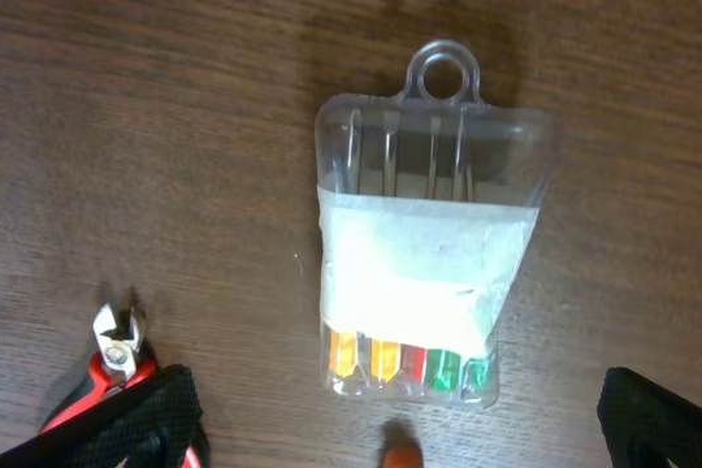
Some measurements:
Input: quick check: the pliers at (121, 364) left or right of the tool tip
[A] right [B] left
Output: B
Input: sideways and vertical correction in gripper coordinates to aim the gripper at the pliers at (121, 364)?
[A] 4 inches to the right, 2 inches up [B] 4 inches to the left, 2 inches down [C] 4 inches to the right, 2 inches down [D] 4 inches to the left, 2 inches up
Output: B
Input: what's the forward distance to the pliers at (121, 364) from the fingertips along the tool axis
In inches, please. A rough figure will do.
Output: 2 inches
